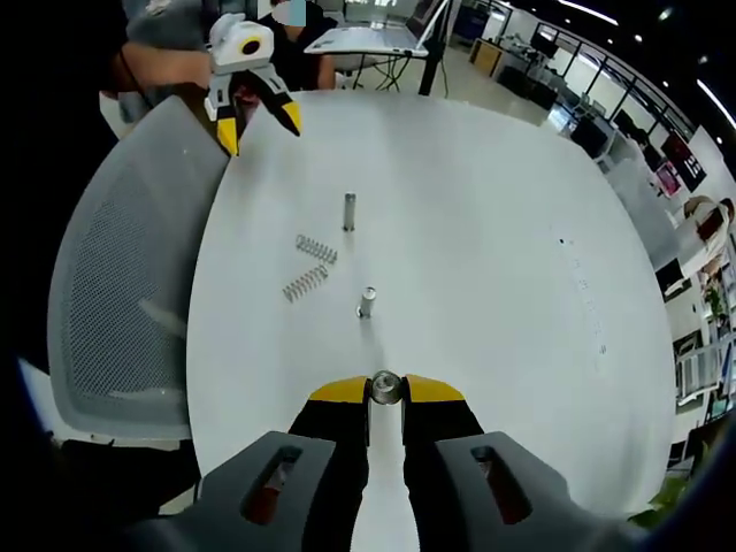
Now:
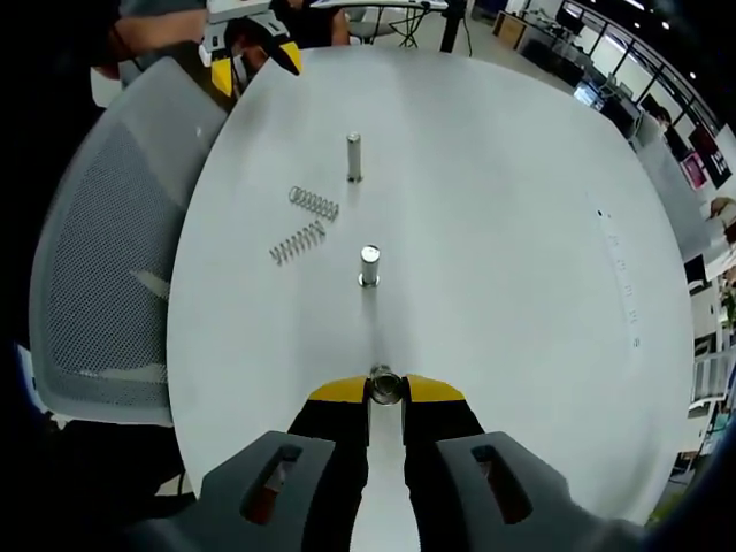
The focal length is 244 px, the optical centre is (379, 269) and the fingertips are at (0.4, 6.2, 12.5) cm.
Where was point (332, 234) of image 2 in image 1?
[333, 275]
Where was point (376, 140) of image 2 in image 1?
[368, 190]
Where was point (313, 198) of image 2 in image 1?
[315, 245]
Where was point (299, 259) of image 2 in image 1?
[307, 295]
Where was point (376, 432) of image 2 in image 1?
[376, 433]
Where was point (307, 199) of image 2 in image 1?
[311, 246]
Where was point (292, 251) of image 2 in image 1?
[301, 289]
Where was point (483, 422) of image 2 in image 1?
[482, 423]
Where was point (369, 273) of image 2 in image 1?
[367, 307]
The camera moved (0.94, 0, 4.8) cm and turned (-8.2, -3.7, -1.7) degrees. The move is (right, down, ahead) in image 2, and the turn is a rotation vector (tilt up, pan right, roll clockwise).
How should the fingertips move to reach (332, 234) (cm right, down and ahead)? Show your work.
In image 1: (333, 275)
Lens distortion: small
Without the rotation = (333, 275) rotated by (8.2, 3.7, 1.7) degrees = (349, 239)
Shift in x = 349 - 332 = 17 px
Pixels from centre = 349 - 379 = -30 px
Depth = (focal length × move right - pixels from centre × move ahead) / shift = (244 × 0.94 - (-30) × 4.8) / 17 = (229.36 - (-144)) / 17 = 373.36 / 17 = 22.0 cm
Right of the camera ≈ -4.3 cm
Down from the camera ≈ -3.3 cm
Offset = (right, down, depth) - fingertips = (-4.3, -3.3, 22.0) - (0.4, 6.2, 12.5) = (-4.7, -9.5, 9.5) cm
Between the fingers? no
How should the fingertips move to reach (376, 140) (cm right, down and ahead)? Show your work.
In image 1: (368, 190)
Lens distortion: too large to triangulate
Estimated depth ≈ 26.1 cm
Right of the camera ≈ -0.3 cm
Down from the camera ≈ -15.3 cm
Offset = (right, down, depth) - fingertips = (-0.3, -15.3, 26.1) - (0.4, 6.2, 12.5) = (-0.7, -21.5, 13.6) cm
Between the fingers? no
